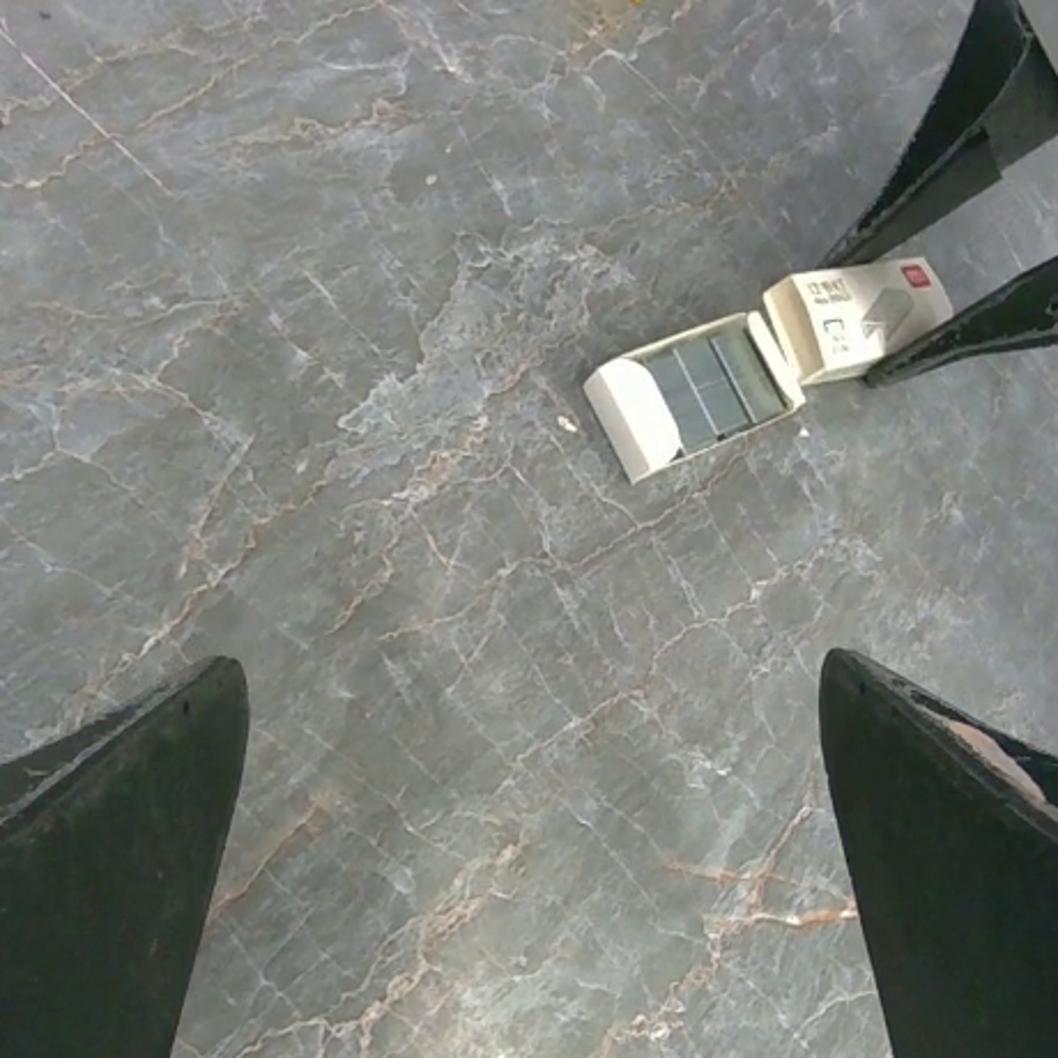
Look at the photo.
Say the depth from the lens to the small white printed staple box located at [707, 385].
The camera is 26.6 centimetres from the small white printed staple box located at [707, 385].
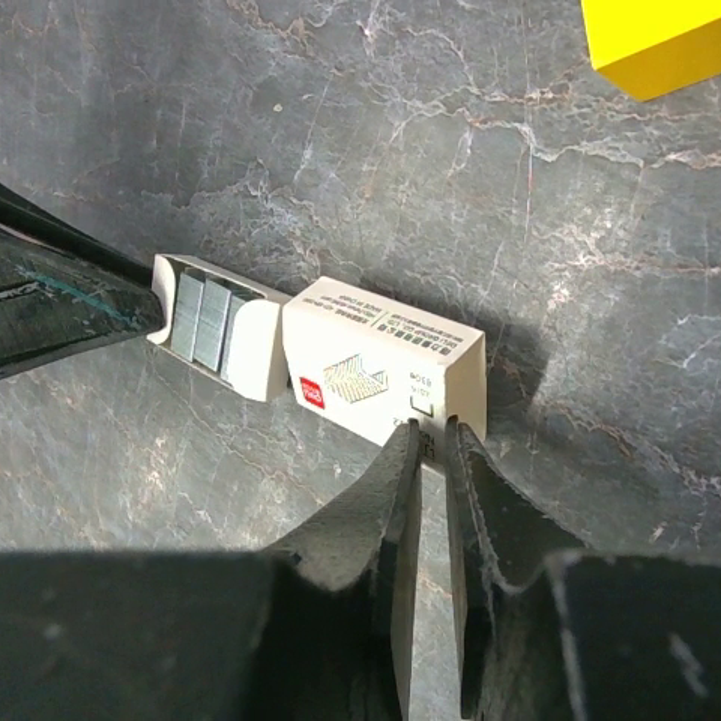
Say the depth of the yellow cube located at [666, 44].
The camera is 10.7 centimetres from the yellow cube located at [666, 44].
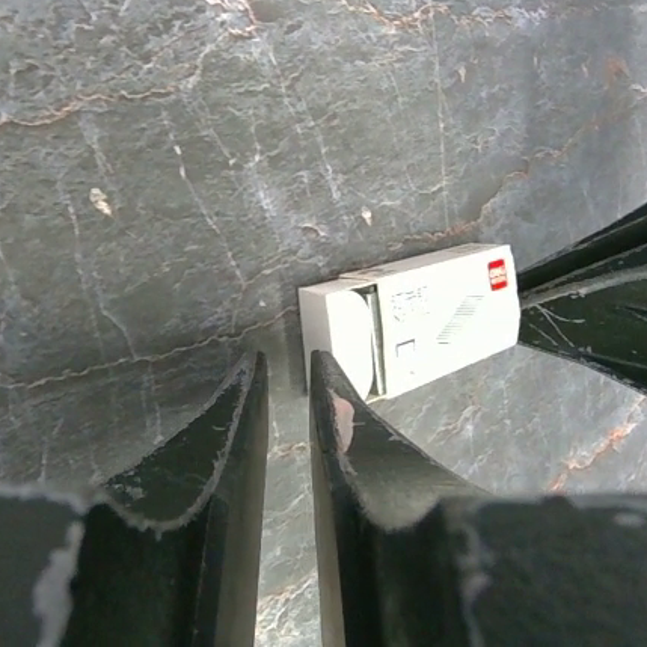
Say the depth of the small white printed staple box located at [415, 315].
The camera is 16.4 centimetres from the small white printed staple box located at [415, 315].
